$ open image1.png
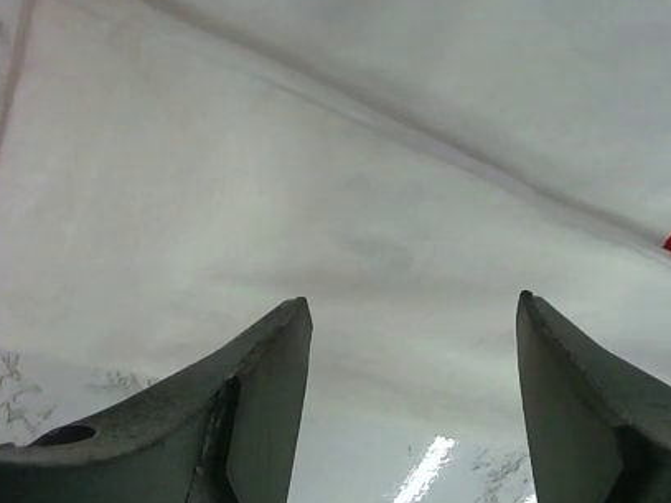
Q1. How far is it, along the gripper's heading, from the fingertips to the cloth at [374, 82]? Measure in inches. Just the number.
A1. 3.2

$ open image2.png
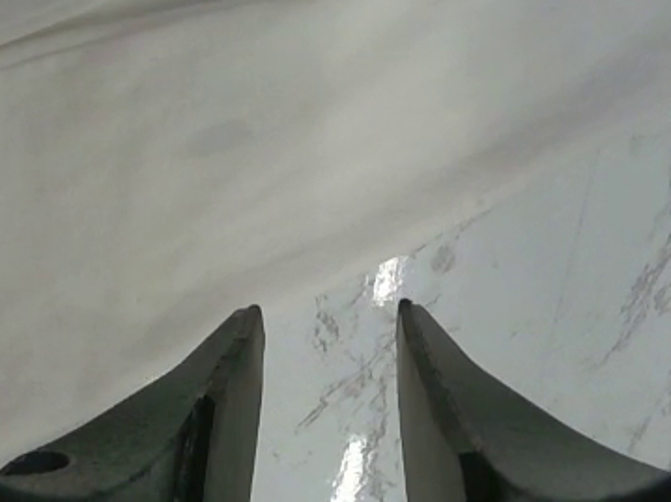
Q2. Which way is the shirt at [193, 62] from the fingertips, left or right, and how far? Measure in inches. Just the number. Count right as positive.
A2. -1.8

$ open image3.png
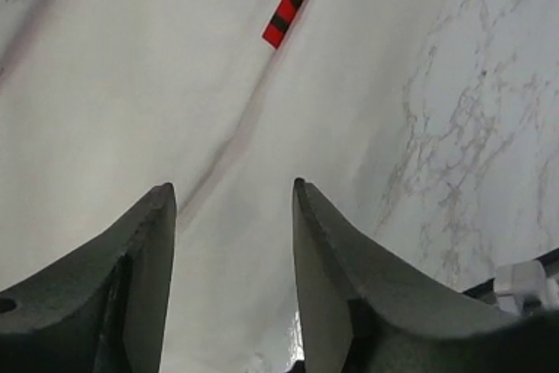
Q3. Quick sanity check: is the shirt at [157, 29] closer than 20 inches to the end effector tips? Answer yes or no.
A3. yes

